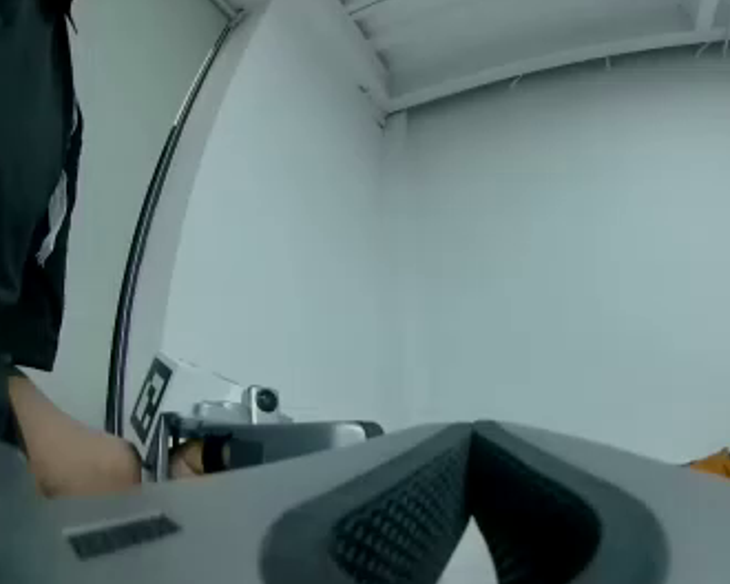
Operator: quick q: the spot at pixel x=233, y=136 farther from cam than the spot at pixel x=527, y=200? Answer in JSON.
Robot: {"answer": false}
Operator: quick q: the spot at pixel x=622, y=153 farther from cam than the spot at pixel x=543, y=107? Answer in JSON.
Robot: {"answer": false}
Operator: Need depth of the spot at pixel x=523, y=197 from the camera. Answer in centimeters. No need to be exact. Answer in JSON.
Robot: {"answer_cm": 145}
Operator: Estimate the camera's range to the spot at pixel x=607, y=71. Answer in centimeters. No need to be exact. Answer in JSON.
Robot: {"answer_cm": 130}
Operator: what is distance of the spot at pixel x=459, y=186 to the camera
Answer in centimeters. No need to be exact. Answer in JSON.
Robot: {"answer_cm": 167}
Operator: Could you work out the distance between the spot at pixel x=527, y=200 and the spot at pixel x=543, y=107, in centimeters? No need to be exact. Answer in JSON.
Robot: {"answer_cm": 60}
